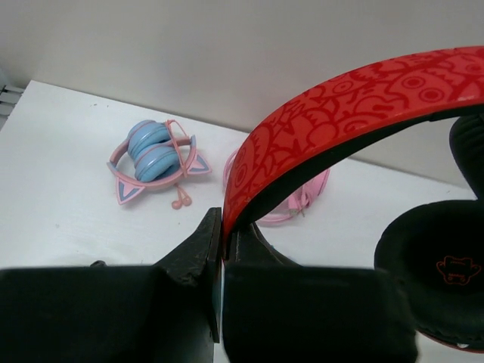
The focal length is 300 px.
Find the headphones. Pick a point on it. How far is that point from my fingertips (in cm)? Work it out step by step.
Where the fingertips would meet: at (229, 217), depth ~ 14.9 cm
Headphones: at (152, 147), depth ~ 52.1 cm
Forward = object depth - fingertip depth = 52.1 - 14.9 = 37.2 cm
Right of the fingertips ~ -15.1 cm
Down from the fingertips ~ -8.2 cm
Total distance = sqrt(forward**2 + right**2 + down**2) = sqrt(37.2**2 + (-15.1)**2 + (-8.2)**2) = 41.0 cm
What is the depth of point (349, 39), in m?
0.441
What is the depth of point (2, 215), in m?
0.481
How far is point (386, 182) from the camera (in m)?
0.721
